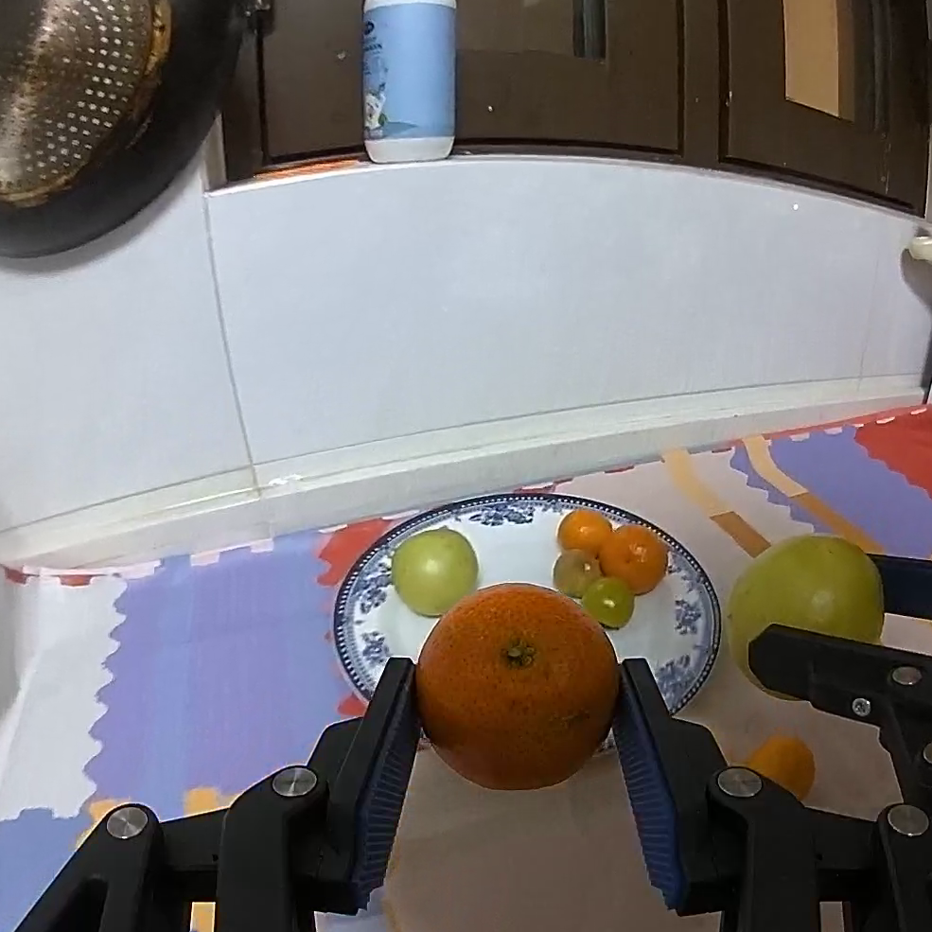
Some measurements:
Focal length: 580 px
**Question:** How wide is the fruit at pixel (514, 683), for grasping purposes?
[A] 14 mm [B] 8 mm [C] 23 mm [D] 39 mm
**Answer:** D

**Question:** Work out how far the soap bottle at pixel (419, 102) is from the fruit at pixel (514, 683).
[A] 2262 mm [B] 1211 mm [C] 648 mm [D] 347 mm
**Answer:** D

**Question:** From this vantage point, how far off is the blue-patterned white plate?
[A] 810 mm [B] 1304 mm [C] 313 mm [D] 503 mm
**Answer:** C

